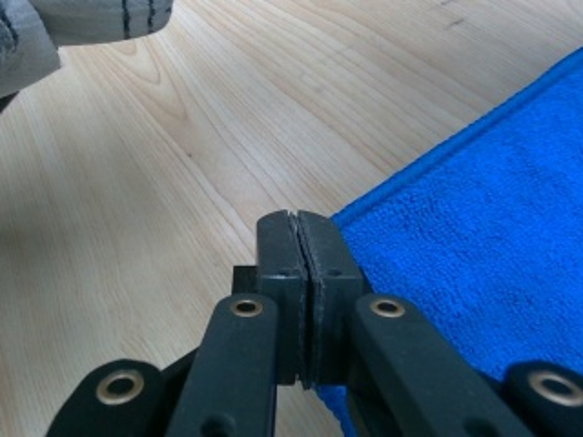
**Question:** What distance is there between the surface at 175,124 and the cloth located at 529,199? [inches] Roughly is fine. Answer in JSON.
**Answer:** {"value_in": 7}

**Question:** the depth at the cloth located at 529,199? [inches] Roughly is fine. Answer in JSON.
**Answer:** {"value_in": 7}

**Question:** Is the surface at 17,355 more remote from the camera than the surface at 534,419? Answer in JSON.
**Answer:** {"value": true}

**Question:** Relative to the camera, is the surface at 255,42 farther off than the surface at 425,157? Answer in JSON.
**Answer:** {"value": true}

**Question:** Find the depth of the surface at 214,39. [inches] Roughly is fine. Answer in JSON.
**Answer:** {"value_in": 10}

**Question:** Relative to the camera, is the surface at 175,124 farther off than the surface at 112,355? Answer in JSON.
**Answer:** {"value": true}

